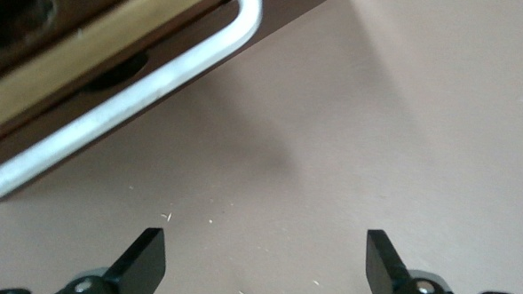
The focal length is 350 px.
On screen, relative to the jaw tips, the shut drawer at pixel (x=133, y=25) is higher.
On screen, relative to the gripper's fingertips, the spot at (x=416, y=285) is lower.
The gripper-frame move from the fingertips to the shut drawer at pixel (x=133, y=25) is 0.05 m left, 0.10 m up and 0.01 m back.
